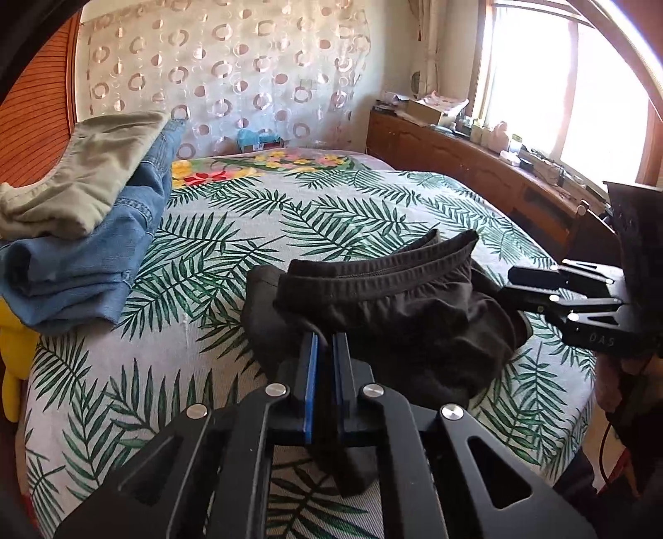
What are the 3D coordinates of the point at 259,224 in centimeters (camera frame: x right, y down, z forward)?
(-6.6, -5.4, 24.7)

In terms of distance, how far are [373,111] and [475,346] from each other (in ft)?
6.998

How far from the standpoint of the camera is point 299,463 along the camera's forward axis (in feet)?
0.342

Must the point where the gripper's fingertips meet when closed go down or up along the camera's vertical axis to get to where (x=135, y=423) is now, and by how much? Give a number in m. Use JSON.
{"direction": "down", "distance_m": 0.048}

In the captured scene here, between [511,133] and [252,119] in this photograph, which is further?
[252,119]

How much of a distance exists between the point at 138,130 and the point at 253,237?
0.174m

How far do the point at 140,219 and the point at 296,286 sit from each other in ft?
0.434

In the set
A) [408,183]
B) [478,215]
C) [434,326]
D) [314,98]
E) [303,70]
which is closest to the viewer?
[434,326]

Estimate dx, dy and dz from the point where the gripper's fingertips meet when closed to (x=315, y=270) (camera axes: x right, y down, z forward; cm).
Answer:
(-0.5, -3.9, 0.2)

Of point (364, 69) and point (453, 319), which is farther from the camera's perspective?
point (364, 69)

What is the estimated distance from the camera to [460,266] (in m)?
0.160

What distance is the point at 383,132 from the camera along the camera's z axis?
67.61 inches

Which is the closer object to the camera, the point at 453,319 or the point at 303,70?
the point at 453,319

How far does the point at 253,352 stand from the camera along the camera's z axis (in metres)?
0.141

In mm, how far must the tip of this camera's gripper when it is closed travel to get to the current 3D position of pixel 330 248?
117

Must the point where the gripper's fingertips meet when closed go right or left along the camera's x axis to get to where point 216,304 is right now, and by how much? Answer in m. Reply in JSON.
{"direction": "left", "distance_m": 0.078}

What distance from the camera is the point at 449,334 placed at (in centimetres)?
13.0

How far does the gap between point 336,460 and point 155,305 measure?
16.1 centimetres

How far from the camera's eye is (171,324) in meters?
0.154

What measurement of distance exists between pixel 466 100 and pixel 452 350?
6.348ft

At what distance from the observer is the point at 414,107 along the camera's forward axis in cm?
141.5

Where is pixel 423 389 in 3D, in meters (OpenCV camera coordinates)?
(0.052, 0.059, 0.121)

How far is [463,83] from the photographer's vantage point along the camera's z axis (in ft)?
4.017

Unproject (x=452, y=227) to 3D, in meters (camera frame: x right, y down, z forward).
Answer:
(0.159, -0.066, 0.291)

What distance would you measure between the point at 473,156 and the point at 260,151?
1.148 m

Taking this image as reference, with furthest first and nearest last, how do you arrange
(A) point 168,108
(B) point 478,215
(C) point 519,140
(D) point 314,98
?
(D) point 314,98 > (A) point 168,108 > (C) point 519,140 > (B) point 478,215

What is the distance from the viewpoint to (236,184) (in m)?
0.315
